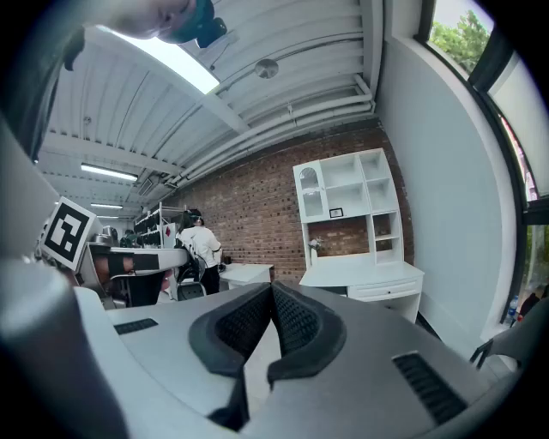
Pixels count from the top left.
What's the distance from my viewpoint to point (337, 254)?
142.3 centimeters
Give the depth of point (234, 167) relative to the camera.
214.2 centimeters
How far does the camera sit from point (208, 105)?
112.7 centimeters
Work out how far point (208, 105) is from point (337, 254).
231.5 centimeters
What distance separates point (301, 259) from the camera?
160.1 centimeters
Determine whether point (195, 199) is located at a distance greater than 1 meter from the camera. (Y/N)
Y
